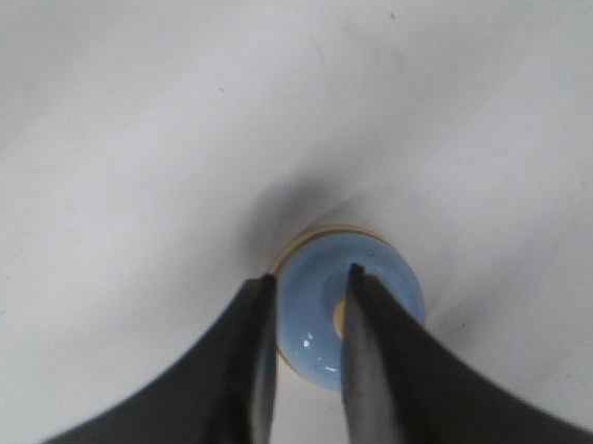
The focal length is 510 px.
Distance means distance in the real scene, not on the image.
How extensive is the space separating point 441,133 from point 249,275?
0.100m

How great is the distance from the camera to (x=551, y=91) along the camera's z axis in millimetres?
219

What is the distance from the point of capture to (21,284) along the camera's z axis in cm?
20.3

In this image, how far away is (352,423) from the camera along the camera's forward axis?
0.108 meters

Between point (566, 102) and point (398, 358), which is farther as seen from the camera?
point (566, 102)

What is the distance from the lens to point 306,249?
19.2 cm

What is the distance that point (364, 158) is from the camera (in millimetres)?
212

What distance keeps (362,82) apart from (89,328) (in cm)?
14.7

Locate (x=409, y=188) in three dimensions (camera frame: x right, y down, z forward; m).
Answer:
(0.048, -0.014, 0.214)

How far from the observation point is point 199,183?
0.207m

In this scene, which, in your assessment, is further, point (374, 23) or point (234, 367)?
point (374, 23)

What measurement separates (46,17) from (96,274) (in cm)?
10.3

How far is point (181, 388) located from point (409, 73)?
0.575 feet

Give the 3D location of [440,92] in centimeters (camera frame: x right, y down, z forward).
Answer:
(6.1, -5.5, 21.5)

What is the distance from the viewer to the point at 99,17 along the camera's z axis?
0.666ft

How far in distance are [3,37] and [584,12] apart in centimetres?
24.2

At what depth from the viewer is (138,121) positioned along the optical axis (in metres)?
0.205

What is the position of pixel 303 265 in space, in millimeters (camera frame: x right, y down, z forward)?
(3, 16, 187)

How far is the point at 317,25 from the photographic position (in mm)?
210

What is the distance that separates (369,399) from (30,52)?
188mm
